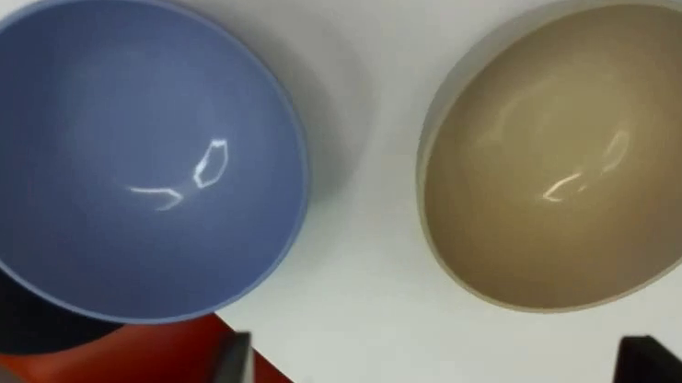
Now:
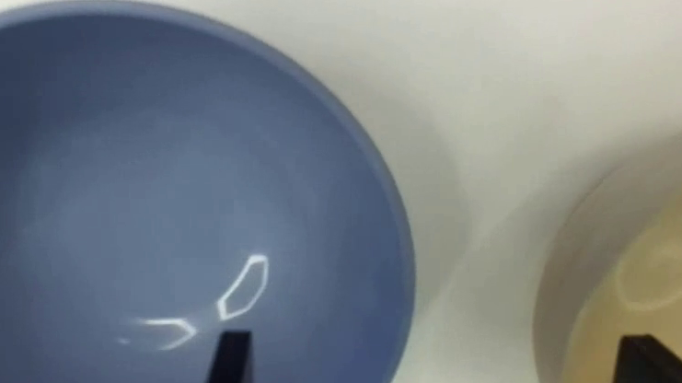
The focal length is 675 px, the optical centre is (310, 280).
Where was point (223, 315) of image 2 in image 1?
[199, 185]
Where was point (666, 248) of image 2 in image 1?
[517, 108]
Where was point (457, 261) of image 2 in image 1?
[369, 132]
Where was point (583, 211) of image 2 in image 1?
[445, 87]
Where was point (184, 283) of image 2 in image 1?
[174, 163]
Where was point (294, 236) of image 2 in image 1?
[241, 123]
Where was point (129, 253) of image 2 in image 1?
[133, 145]
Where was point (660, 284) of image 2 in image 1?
[517, 136]
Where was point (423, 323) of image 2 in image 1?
[351, 180]
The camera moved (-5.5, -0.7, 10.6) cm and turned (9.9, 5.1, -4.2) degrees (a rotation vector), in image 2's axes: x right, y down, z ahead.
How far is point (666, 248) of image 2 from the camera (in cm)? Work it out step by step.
In image 1: (517, 108)
Lens distortion: small
With the camera's turn undone = (517, 108) rotated by (-9.9, -5.1, 4.2) degrees = (456, 243)
Disparity in x = 456 − 666 = -210 px
Pixels from centre = 456 − 310 = 146 px
Depth = (focal length × move right − pixels from centre × move ahead) ÷ disparity = (675 × (-5.5) − 146 × 10.6) ÷ (-210) = (-3712.5 − 1547.6) ÷ (-210) = -5260.1 ÷ (-210) = 25.0 cm
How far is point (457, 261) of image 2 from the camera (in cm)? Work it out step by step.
In image 1: (369, 132)
Lens distortion: small
With the camera's turn undone = (369, 132) rotated by (-9.9, -5.1, 4.2) degrees = (314, 254)
Disparity in x = 314 − 457 = -143 px
Pixels from centre = 314 − 310 = 4 px
Depth = (focal length × move right − pixels from centre × move ahead) ÷ disparity = (675 × (-5.5) − 4 × 10.6) ÷ (-143) = (-3712.5 − 42.4) ÷ (-143) = -3754.9 ÷ (-143) = 26.3 cm
